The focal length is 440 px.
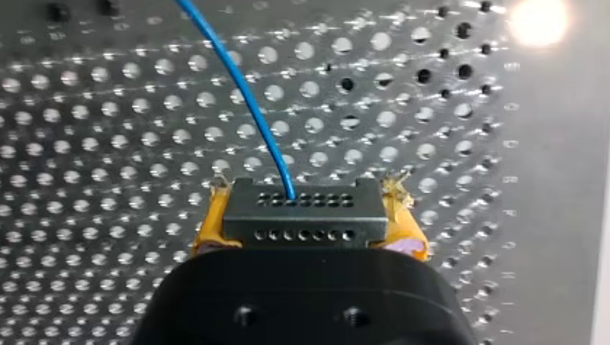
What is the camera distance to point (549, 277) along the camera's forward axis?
0.277 m

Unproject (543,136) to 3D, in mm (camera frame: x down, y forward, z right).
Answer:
(-20, 249, 135)

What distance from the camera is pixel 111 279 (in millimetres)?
303

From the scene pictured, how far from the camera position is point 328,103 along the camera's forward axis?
0.262m

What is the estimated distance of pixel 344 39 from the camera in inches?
9.81

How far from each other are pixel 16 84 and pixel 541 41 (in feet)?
0.986

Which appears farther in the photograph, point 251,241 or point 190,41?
point 190,41

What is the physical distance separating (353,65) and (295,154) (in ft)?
0.210

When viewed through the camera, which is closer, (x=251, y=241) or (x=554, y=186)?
(x=251, y=241)

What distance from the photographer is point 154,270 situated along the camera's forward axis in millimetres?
295

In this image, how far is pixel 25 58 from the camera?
26.1cm

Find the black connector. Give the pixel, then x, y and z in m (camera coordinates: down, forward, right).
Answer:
(302,212), at (0.010, 0.110, -0.001)

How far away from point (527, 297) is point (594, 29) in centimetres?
16.6

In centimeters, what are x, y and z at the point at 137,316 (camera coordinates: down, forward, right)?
(10.2, 30.9, -11.9)

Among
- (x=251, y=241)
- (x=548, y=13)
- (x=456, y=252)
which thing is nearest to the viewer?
(x=251, y=241)

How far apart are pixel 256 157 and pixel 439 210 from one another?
0.390 feet

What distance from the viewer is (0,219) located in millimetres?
302

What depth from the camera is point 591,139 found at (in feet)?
0.805
